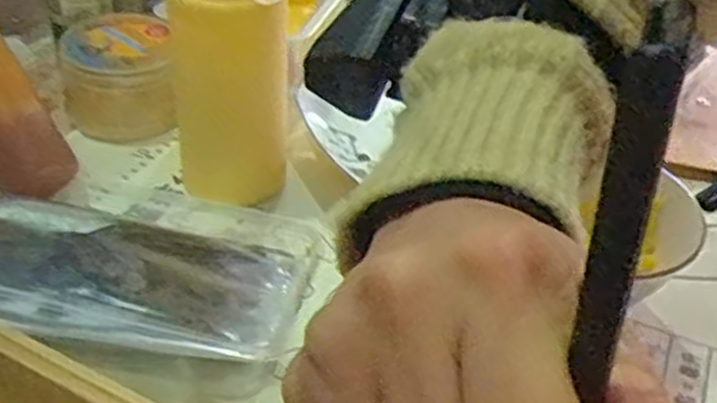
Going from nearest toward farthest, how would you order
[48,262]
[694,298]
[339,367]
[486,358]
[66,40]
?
1. [486,358]
2. [339,367]
3. [48,262]
4. [694,298]
5. [66,40]

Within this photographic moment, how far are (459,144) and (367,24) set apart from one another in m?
0.105

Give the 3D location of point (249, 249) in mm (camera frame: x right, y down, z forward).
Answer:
(-61, 27, 429)

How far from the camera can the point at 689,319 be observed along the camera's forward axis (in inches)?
16.66

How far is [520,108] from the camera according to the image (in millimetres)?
234

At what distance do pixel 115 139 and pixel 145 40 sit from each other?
7.3cm

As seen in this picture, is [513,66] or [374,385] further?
[513,66]

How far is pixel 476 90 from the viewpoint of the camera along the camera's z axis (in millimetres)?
247

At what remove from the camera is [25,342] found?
0.300m

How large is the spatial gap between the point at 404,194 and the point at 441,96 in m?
0.056

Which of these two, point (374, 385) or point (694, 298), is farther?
point (694, 298)

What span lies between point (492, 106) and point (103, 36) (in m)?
0.374

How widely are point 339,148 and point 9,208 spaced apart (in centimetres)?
21.1

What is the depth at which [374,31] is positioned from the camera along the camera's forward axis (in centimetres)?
30.2

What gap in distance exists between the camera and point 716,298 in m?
0.439

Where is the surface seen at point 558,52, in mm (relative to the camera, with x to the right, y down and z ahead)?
(66, -49, 256)

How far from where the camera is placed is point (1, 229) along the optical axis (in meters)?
0.368

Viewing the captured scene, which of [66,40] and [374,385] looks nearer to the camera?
[374,385]

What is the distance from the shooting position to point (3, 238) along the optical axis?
1.183 feet

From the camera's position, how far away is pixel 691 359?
40.1 centimetres

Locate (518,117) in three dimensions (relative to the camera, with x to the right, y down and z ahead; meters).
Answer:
(0.048, -0.025, 0.231)

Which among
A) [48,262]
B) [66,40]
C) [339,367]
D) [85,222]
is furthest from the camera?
[66,40]

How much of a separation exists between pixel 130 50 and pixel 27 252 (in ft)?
0.676
